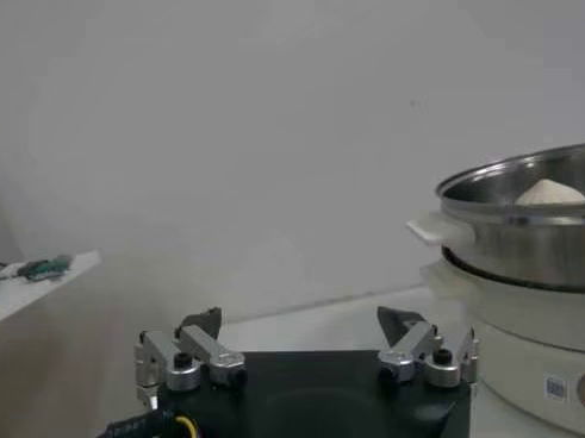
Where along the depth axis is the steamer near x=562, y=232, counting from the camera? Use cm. 31.3
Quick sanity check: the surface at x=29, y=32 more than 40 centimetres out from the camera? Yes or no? yes
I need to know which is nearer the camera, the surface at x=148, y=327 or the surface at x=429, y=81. surface at x=429, y=81
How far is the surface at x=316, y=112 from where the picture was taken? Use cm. 68.9
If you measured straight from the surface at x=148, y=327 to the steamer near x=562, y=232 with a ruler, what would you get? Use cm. 72.6
